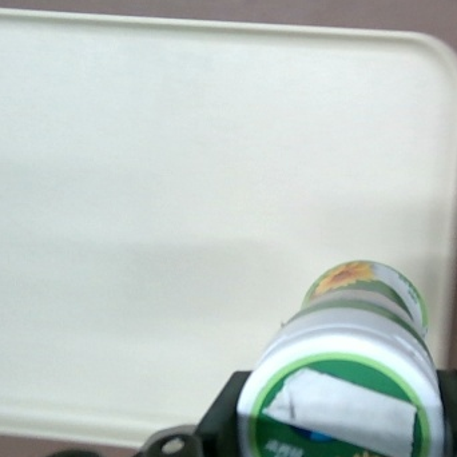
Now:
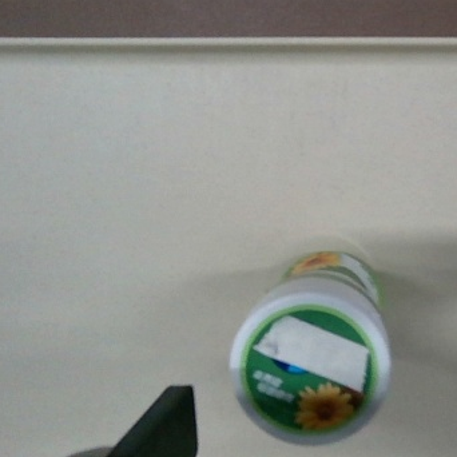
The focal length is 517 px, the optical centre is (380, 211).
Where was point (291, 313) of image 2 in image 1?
moved
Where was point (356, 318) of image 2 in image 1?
moved
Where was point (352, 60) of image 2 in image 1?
[209, 41]
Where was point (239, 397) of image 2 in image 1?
moved
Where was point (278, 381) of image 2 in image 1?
moved
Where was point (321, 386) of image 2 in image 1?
moved
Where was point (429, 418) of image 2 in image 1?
hidden
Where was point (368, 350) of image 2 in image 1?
moved
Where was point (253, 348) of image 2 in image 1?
moved
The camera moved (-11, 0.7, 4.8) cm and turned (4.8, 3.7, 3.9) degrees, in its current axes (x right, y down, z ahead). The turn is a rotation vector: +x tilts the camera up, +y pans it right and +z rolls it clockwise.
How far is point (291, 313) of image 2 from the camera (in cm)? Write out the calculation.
In image 1: it moved, so can't triangulate
Estimated depth ≈ 15.0 cm
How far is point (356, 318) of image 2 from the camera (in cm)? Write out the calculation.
In image 1: it moved, so can't triangulate
Estimated depth ≈ 15.0 cm
